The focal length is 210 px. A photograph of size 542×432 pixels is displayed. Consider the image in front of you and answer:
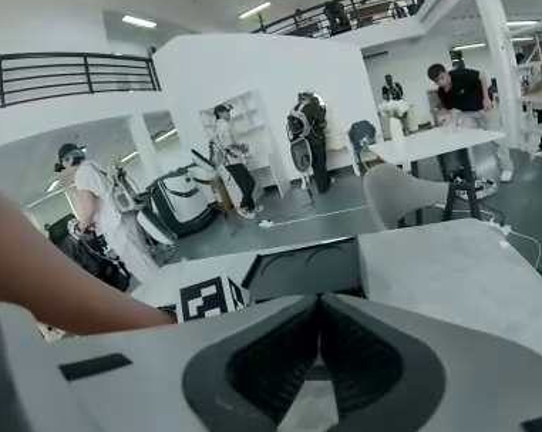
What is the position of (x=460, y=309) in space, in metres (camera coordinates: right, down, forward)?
(0.297, 0.167, 0.258)

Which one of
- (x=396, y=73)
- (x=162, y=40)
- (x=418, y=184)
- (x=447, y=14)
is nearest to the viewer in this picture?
(x=418, y=184)

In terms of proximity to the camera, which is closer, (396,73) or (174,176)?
(174,176)

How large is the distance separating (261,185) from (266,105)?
61.80 inches

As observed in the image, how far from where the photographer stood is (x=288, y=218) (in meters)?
2.945

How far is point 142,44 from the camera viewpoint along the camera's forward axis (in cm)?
482.0

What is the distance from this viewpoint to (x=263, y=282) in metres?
0.461

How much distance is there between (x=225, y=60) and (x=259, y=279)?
13.568ft

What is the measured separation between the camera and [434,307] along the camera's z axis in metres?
0.290

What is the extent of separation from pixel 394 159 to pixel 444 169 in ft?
2.419

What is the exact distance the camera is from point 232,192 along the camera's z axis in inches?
148.59

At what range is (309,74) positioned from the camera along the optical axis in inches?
121.10

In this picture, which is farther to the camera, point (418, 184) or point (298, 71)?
point (298, 71)

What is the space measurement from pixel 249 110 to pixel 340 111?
5.276 ft

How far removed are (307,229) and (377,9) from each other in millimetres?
5544

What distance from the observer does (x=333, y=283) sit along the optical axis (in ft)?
1.201

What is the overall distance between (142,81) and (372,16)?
549.1 cm

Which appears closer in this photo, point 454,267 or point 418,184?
point 454,267

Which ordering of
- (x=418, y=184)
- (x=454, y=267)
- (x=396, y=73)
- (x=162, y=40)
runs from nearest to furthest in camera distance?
1. (x=454, y=267)
2. (x=418, y=184)
3. (x=396, y=73)
4. (x=162, y=40)

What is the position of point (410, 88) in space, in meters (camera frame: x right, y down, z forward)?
(3.633, -3.408, 4.336)

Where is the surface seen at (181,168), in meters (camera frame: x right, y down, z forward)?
(-1.568, -0.788, 3.660)

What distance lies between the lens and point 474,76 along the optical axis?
4.080ft

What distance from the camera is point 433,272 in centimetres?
34.9
